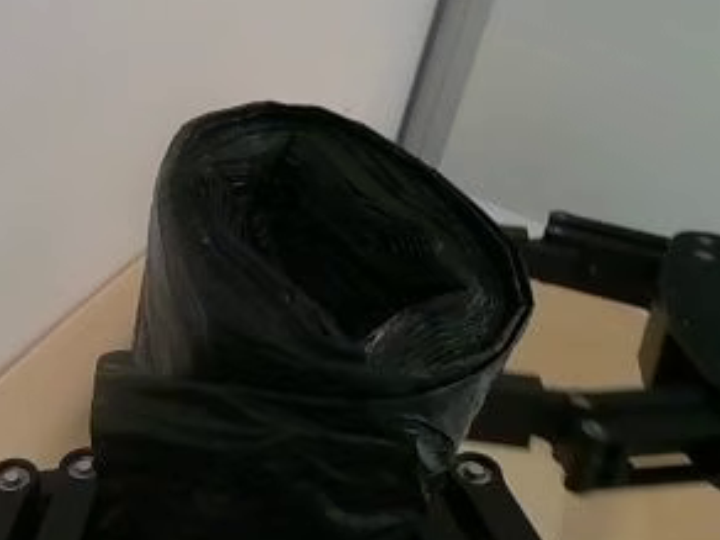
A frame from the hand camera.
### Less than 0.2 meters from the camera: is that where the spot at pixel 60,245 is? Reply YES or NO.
NO.

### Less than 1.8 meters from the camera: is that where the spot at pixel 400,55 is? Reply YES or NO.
YES.

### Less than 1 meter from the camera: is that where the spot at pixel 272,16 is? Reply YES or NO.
YES.

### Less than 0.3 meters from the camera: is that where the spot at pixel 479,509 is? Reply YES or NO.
YES.

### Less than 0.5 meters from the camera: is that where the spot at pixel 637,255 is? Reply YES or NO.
YES.

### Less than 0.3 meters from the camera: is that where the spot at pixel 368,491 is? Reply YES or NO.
YES.

